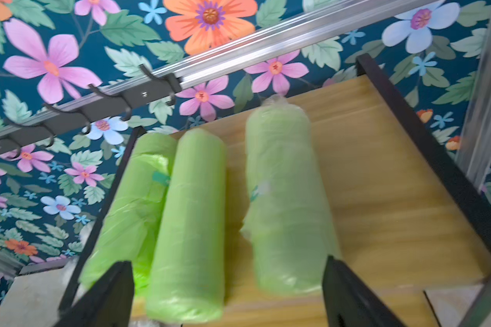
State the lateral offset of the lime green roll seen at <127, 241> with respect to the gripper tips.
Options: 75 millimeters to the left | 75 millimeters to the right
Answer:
75 millimeters to the left
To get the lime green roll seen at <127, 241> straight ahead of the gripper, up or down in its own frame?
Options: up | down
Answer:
down
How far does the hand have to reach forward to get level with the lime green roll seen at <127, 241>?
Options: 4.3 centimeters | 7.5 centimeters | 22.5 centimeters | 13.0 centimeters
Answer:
7.5 centimeters
